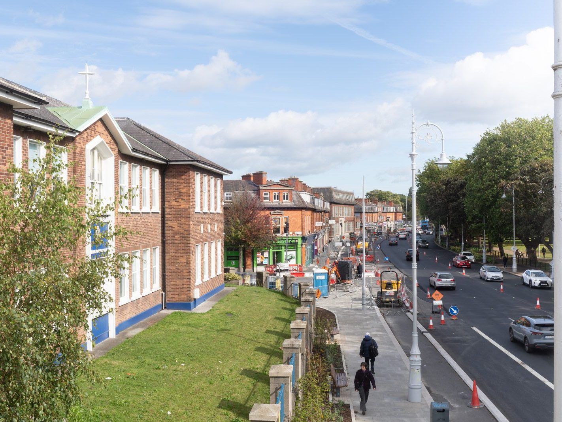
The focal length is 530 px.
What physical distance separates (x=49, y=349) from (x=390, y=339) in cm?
2024

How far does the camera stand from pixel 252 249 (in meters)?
54.6

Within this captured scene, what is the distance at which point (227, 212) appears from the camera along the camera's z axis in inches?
2058

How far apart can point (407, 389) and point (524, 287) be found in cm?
2950

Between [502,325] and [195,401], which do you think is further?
[502,325]

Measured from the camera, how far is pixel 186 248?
23.7 metres

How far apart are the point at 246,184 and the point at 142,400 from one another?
54083 millimetres

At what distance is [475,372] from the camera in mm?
18375

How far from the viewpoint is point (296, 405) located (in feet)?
42.1

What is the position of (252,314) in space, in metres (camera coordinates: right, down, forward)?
(-1.28, 4.61, 23.73)

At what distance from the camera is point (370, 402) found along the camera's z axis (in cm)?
1530

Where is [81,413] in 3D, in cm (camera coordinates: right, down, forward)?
(-366, 370, 977)

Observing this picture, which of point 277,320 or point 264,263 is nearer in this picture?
point 277,320

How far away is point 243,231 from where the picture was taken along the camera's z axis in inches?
2002

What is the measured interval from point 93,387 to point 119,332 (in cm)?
670

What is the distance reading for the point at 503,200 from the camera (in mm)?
56344

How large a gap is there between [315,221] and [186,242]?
171 feet

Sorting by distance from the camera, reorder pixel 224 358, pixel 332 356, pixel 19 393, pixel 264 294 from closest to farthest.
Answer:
pixel 19 393 < pixel 224 358 < pixel 332 356 < pixel 264 294

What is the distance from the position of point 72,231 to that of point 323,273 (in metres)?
32.4

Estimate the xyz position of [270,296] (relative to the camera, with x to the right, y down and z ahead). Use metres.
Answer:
(-0.60, 4.85, 30.30)

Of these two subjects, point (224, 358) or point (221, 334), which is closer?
point (224, 358)

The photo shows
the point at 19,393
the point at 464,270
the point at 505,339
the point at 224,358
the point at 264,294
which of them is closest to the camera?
the point at 19,393

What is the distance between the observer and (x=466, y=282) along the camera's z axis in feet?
147
